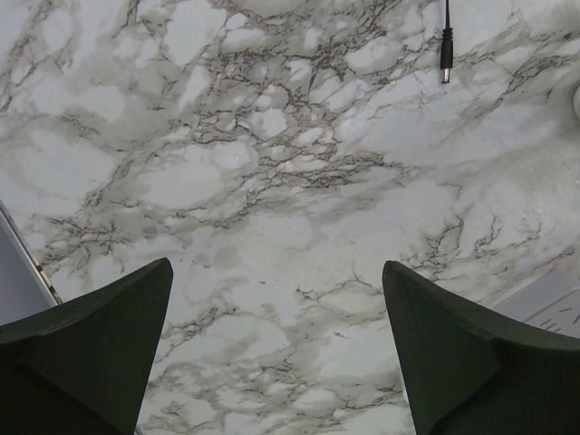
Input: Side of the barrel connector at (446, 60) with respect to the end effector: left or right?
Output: right
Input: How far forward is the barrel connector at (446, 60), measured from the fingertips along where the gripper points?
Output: 6.5 inches
